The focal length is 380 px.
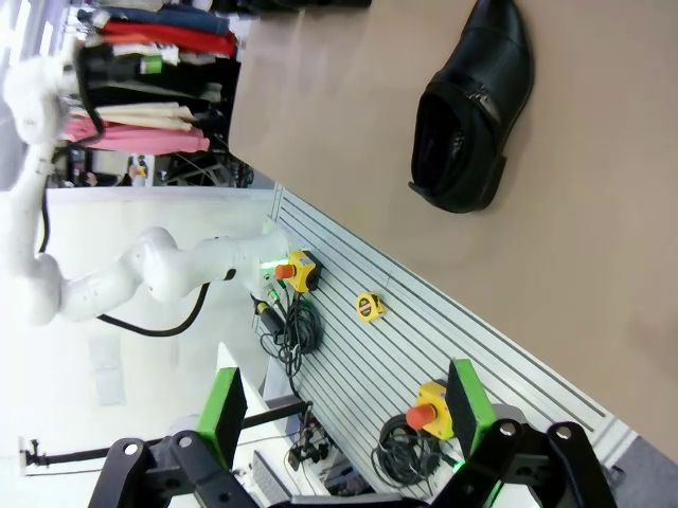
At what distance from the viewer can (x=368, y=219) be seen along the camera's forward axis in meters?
0.591

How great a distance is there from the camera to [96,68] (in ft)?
1.801

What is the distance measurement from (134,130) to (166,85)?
271 mm

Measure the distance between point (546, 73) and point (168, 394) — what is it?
2.381m

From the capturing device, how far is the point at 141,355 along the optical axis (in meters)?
1.911

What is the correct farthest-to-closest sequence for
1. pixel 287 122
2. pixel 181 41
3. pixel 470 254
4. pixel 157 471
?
pixel 181 41 → pixel 287 122 → pixel 470 254 → pixel 157 471

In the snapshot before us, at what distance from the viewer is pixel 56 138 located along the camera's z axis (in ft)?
1.915

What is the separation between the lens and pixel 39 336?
4.930ft

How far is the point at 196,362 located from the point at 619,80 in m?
2.333

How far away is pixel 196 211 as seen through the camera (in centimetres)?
195.9

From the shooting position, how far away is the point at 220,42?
1584 mm

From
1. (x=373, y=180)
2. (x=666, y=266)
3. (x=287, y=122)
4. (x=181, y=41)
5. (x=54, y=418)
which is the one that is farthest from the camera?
(x=54, y=418)

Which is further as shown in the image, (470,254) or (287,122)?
(287,122)

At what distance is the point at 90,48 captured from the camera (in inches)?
20.57

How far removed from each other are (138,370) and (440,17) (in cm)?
218.4

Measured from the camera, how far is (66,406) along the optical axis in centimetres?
166.3

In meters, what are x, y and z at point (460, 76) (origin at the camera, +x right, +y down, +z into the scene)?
(0.122, -0.186, 0.346)

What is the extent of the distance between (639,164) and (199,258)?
893 mm

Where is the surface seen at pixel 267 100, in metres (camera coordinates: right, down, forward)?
(-0.169, -0.374, 0.832)

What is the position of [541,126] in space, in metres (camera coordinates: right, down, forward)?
(0.215, -0.143, 0.353)

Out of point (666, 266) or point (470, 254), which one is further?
point (470, 254)

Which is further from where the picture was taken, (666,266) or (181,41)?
(181,41)

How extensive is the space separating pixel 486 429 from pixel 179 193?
2172 mm
